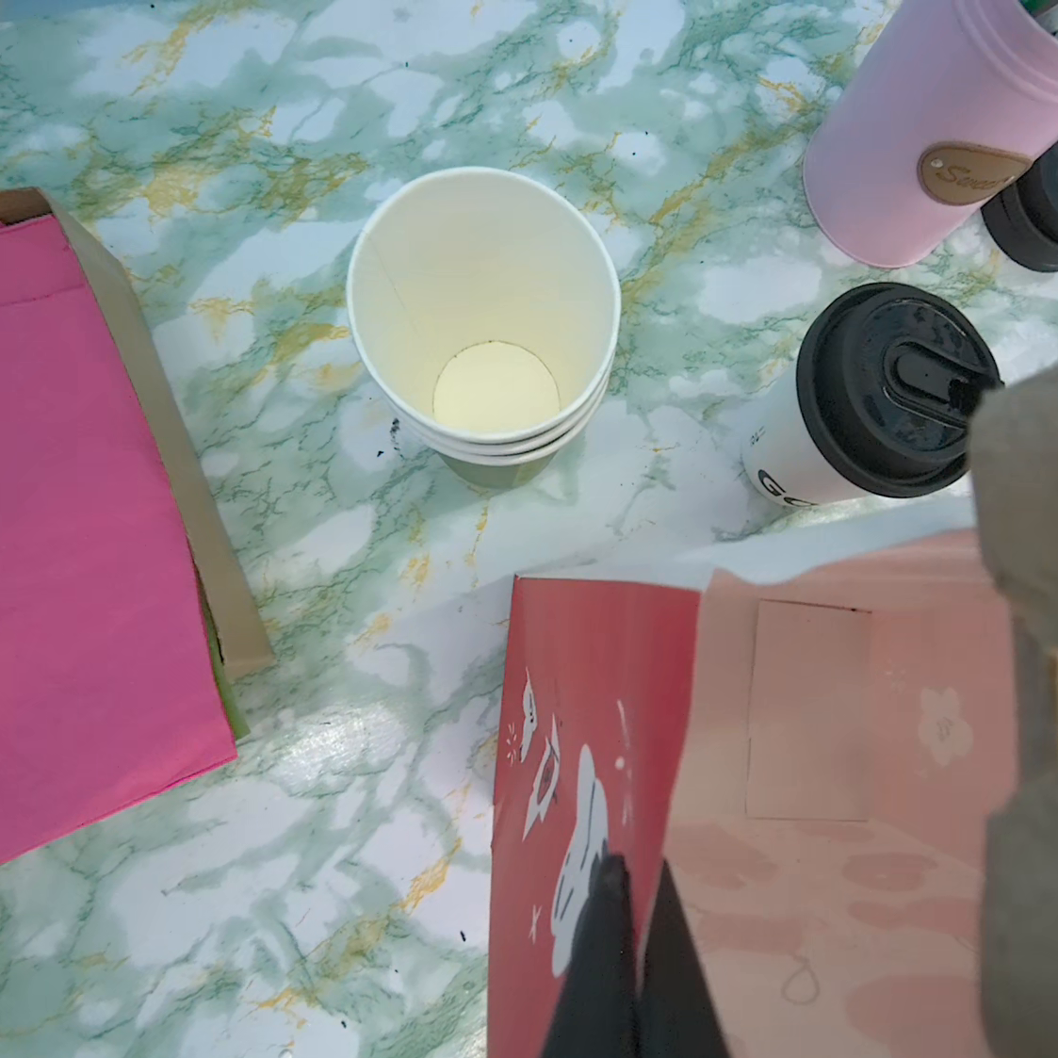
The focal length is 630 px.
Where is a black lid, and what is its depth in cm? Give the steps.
Position in the image: (894, 359)
Endpoints: (851, 481), (931, 295)
Size in pixels = √((931 − 851)² + (481 − 295)²) = 202 px
Real size ≈ 8.1 cm
Distance = focal length × real size / size in pixels = 630 × 8.1 / 202 = 25.3 cm
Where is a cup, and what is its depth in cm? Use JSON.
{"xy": [480, 280], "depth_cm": 26.0}
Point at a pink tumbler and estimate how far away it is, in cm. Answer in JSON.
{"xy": [969, 88], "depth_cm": 28.8}
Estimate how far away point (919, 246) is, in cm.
39.0
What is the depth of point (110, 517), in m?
0.260
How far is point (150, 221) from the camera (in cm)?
32.5
